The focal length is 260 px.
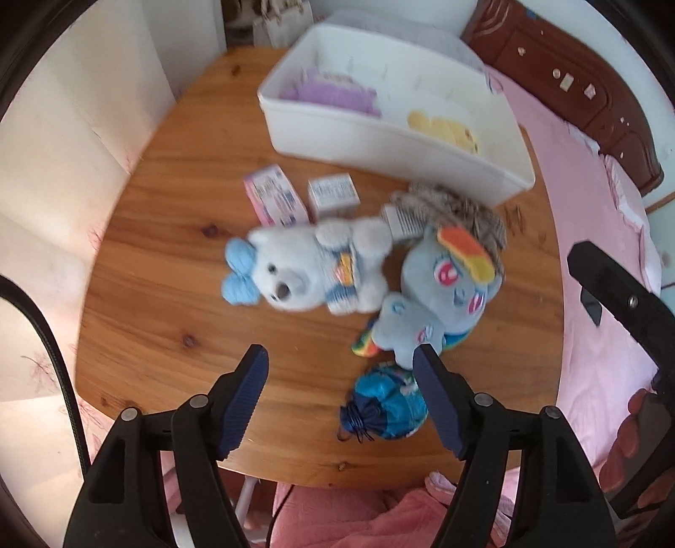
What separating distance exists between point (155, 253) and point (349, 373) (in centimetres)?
22.8

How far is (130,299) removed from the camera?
18.5 centimetres

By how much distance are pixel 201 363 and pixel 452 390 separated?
221 mm

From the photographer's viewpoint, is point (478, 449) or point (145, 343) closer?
point (478, 449)

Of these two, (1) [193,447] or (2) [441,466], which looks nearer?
(1) [193,447]

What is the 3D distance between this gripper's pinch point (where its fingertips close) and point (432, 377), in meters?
0.055

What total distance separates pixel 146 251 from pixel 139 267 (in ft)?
0.059

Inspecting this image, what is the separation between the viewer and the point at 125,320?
0.177 m

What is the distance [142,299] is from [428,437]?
1.060 ft

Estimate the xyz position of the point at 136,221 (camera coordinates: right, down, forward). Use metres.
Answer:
(-0.204, -0.066, 0.198)

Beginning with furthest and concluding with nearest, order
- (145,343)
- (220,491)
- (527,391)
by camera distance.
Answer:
(527,391), (145,343), (220,491)

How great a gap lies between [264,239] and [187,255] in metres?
0.091

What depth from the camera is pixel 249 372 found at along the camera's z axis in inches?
3.48

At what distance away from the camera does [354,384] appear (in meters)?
0.241

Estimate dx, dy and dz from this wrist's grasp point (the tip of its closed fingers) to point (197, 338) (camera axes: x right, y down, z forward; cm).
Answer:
(-13.4, 1.5, 8.7)

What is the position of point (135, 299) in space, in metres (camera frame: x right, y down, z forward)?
(-0.189, 0.013, 0.187)

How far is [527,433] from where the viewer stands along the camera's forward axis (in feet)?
0.185

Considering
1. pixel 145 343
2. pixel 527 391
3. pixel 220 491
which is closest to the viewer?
pixel 220 491

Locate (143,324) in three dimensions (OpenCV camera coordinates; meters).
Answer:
(-0.180, 0.035, 0.188)

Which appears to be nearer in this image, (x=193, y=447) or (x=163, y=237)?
(x=193, y=447)

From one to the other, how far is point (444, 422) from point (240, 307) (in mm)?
222

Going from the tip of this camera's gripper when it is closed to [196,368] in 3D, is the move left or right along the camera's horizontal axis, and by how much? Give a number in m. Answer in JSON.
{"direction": "left", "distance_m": 0.133}

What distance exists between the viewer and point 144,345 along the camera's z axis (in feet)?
0.605

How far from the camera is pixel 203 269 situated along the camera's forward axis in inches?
9.29

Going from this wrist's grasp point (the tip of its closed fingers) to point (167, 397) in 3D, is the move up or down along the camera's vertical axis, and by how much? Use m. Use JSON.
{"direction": "down", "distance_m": 0.068}

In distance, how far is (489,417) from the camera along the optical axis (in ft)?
0.204

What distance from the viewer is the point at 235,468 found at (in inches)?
7.69
